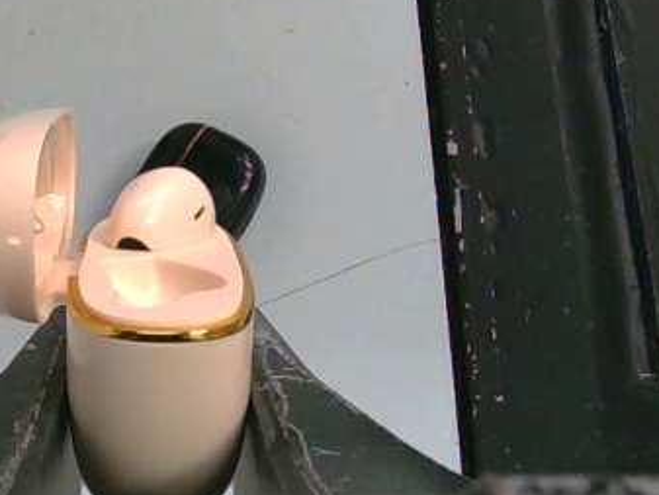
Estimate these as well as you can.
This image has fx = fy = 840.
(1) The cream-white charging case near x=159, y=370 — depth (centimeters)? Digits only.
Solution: 9.2
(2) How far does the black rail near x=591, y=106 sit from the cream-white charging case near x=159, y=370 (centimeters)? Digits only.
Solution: 26.0
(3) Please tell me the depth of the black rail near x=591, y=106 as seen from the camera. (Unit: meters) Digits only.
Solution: 0.319
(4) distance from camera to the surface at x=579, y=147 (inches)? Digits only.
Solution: 12.4
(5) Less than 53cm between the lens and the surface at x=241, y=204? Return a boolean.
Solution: true
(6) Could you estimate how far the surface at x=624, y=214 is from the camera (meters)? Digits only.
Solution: 0.309
